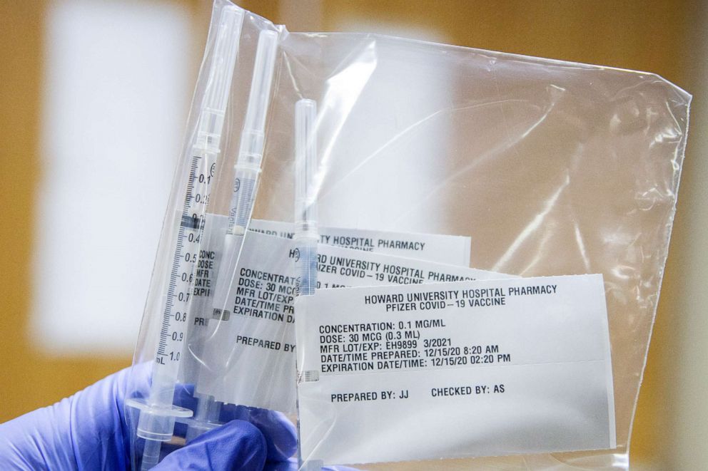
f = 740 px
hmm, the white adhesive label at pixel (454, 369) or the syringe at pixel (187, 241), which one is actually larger syringe
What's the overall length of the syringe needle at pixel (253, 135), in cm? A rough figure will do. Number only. 6
